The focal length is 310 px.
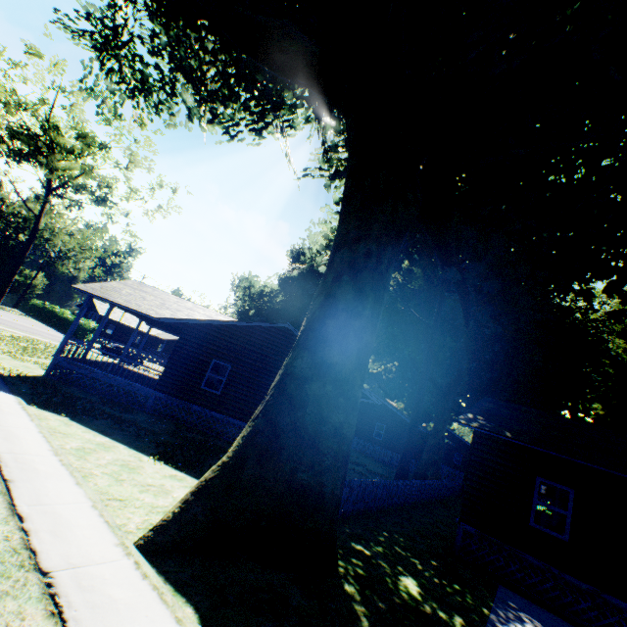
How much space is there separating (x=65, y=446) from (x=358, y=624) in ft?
26.6

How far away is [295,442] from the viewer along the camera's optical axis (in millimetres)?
7168

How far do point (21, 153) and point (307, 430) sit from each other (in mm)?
30590

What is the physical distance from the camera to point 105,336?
5444 cm

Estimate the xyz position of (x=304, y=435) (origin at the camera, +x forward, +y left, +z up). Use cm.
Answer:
(726, 22, -283)

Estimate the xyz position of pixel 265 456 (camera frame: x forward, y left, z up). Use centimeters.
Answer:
(684, 104, -311)

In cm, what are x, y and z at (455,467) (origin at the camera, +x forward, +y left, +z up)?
(4853, -2191, -2389)

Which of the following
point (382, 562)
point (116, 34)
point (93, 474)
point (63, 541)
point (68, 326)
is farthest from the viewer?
point (68, 326)

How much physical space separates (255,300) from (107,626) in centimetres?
2905

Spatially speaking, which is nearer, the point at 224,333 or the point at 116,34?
the point at 224,333

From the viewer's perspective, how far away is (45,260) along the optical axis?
63.2 metres

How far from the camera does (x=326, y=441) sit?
7371 millimetres

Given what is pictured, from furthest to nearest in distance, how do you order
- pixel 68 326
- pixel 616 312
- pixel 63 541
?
pixel 68 326
pixel 616 312
pixel 63 541

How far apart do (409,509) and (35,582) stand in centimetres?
1585

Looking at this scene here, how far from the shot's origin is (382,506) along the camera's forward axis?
13438 millimetres

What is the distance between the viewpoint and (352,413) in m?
7.85

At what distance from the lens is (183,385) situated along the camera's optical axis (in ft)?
53.0

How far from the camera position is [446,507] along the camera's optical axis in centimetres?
1994

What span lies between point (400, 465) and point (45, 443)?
16186mm

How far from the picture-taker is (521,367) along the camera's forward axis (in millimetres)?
22906

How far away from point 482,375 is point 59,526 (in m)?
28.7

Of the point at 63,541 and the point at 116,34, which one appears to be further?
the point at 116,34

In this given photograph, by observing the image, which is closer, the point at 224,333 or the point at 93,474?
the point at 93,474
